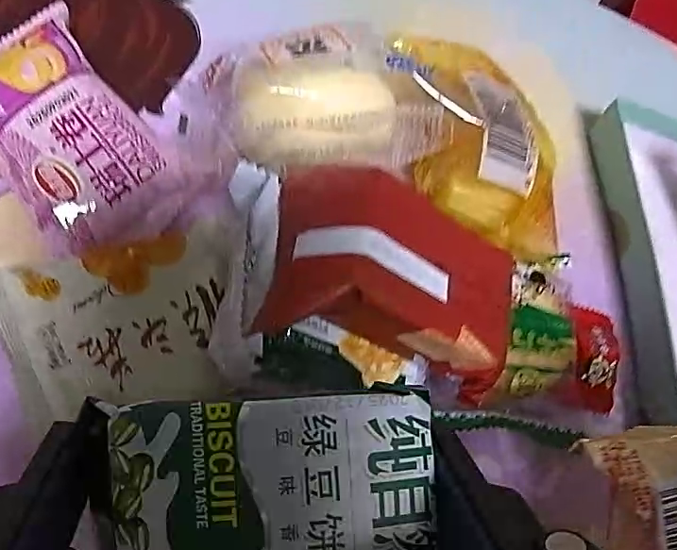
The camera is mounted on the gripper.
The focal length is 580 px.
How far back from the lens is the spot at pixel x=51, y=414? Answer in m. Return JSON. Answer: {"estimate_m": 0.140}
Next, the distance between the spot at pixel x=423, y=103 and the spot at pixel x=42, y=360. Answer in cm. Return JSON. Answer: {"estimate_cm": 14.2}
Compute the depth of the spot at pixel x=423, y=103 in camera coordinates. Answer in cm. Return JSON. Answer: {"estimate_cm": 18.6}
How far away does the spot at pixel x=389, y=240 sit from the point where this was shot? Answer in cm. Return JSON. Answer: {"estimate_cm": 14.7}
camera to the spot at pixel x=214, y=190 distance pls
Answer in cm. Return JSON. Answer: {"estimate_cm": 18.1}
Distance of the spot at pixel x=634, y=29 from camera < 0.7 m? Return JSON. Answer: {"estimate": true}
